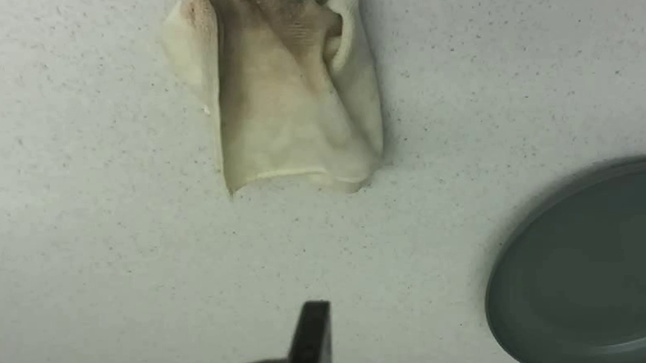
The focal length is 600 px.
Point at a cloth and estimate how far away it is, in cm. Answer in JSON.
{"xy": [263, 39], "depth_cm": 40.0}
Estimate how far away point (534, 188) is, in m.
0.500
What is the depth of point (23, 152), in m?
0.462
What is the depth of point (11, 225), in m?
0.505
